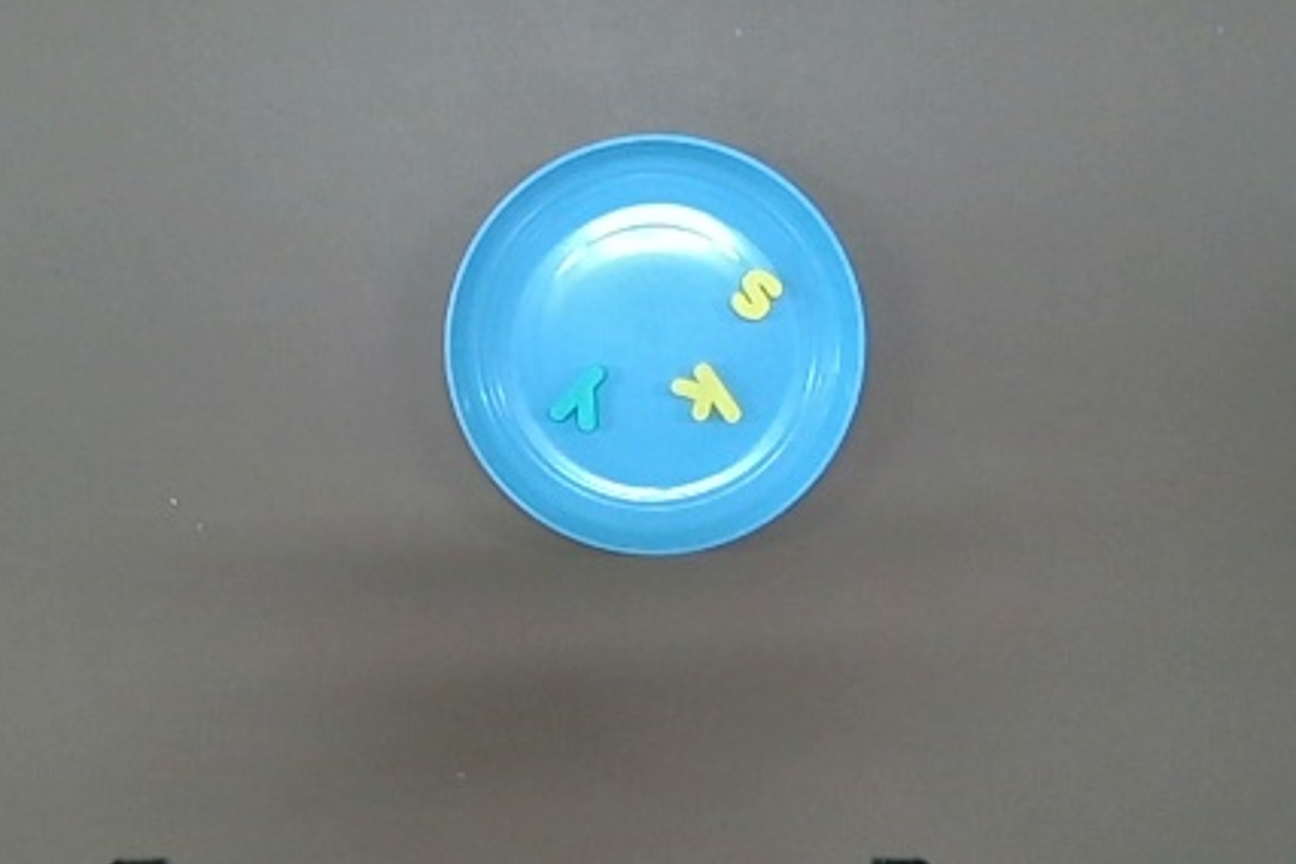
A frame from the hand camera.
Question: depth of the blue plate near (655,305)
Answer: 569 mm

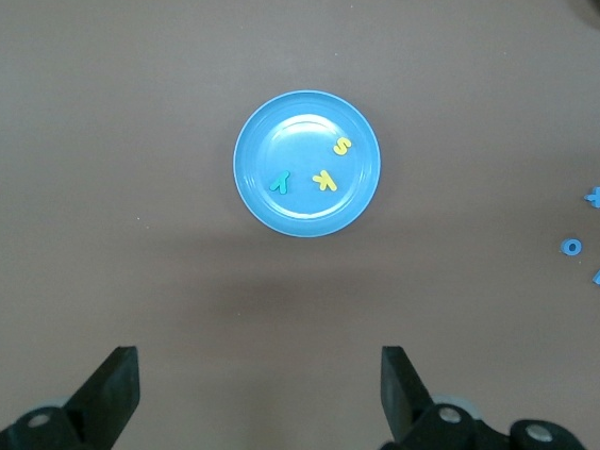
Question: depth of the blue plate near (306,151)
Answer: 569 mm

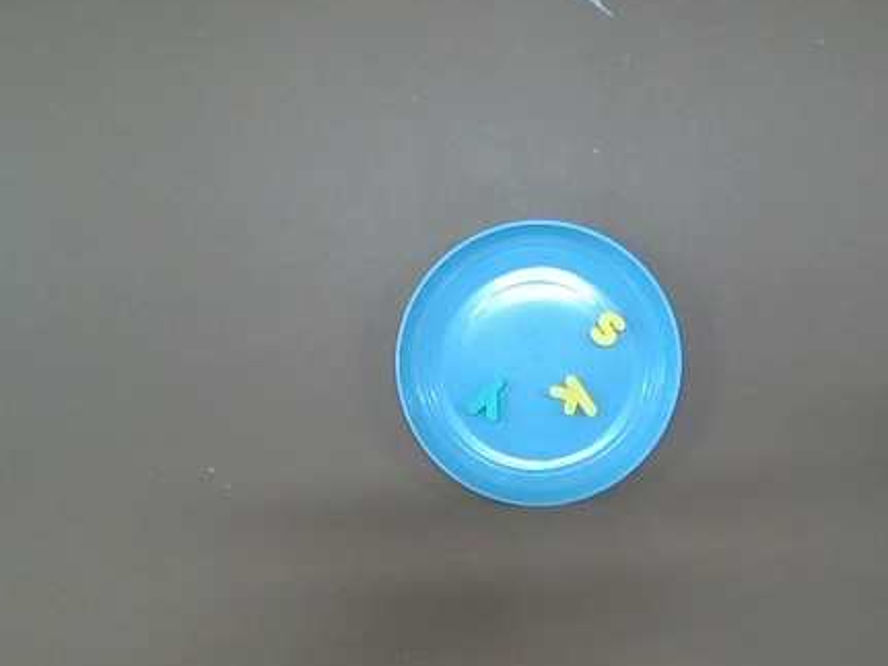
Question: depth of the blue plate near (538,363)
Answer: 569 mm

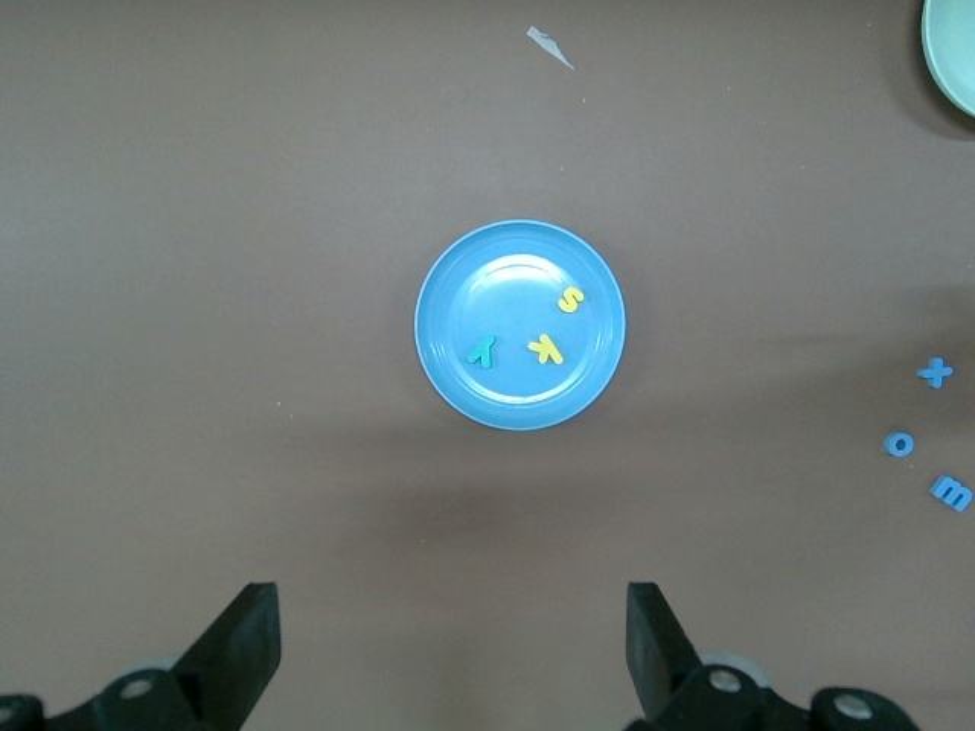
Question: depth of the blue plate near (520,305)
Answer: 568 mm

